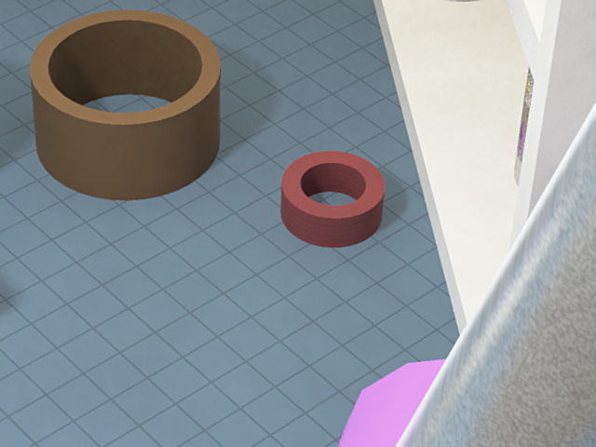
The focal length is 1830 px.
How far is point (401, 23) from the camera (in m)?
0.992
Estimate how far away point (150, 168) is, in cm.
89.2
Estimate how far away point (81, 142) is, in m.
0.883
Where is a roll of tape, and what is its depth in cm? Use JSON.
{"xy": [328, 218], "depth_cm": 87.0}
